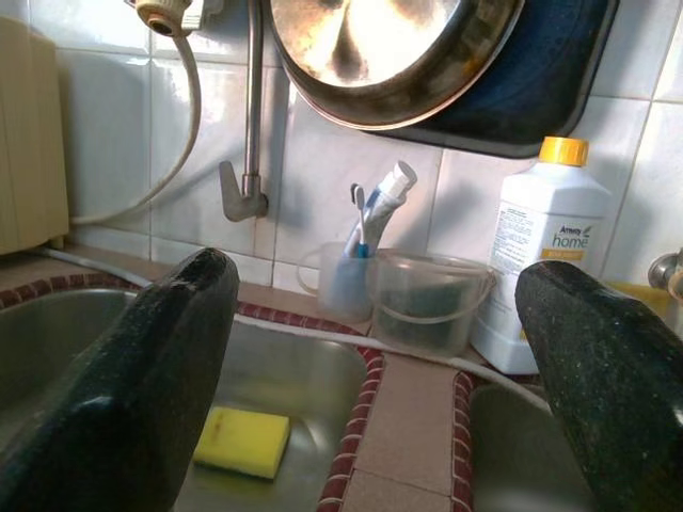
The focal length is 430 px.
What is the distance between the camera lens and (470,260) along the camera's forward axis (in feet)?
1.630

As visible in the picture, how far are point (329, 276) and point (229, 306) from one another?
1.281ft

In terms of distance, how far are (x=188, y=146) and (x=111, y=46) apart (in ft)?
0.643

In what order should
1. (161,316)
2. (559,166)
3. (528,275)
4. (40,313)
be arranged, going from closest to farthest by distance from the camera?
(161,316)
(528,275)
(559,166)
(40,313)

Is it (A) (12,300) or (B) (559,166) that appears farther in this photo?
(A) (12,300)

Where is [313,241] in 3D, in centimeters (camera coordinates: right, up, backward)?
(-3.7, 1.1, -54.8)

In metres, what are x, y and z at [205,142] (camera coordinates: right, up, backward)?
(-0.178, 0.140, -0.554)

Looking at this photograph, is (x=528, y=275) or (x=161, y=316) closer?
(x=161, y=316)

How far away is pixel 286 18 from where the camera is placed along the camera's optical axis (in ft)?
1.438

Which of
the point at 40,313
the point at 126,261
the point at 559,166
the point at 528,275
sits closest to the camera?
the point at 528,275

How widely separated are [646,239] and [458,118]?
0.241 metres

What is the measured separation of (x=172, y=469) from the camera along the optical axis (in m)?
0.065

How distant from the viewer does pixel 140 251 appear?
61.6 centimetres

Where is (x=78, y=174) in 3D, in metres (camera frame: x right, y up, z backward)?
(-0.380, 0.110, -0.611)

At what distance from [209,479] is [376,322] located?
0.247m

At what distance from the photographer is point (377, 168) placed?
0.506m

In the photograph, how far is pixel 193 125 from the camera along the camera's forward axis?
1.582ft

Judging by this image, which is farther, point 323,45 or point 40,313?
point 40,313

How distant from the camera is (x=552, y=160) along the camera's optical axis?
39.4 centimetres

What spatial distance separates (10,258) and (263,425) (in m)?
0.394

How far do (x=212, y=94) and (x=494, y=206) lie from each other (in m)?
0.371

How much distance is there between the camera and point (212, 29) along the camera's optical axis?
1.710 feet

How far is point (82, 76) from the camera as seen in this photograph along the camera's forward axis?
0.578 meters
